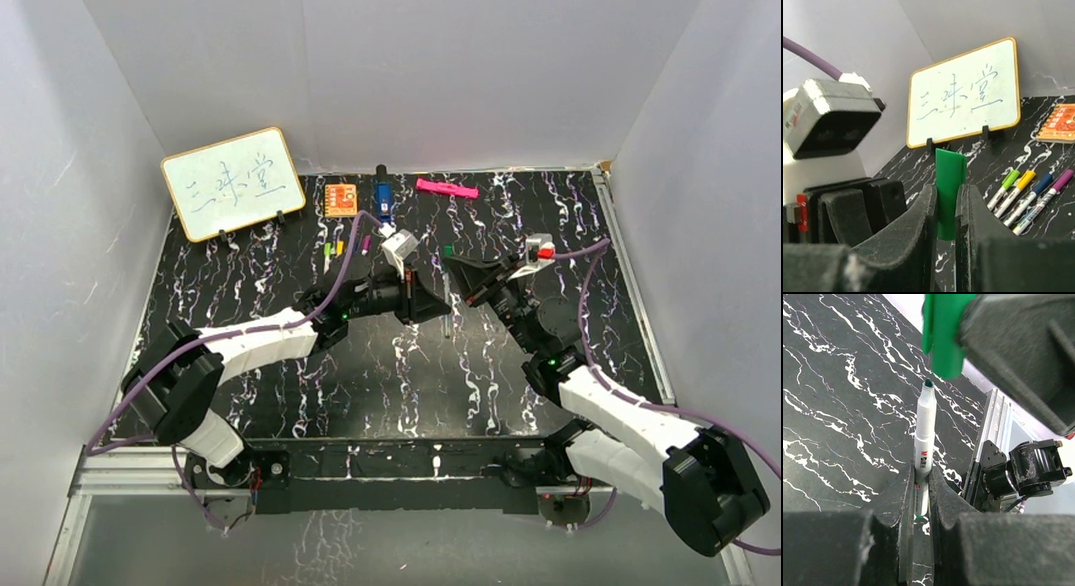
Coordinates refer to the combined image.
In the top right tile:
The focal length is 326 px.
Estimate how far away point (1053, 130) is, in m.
0.598
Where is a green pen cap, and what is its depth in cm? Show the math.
Pixel: (948, 184)
Endpoints: (950, 151), (950, 240)
Apparent size = 240 - 151 = 89 px
Physical size ~ 3.9 cm
Distance from the camera = focal length * physical size / apparent size = 326 * 3.9 / 89 = 14.3 cm
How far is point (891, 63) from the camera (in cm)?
86.2
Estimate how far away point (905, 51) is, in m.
0.884
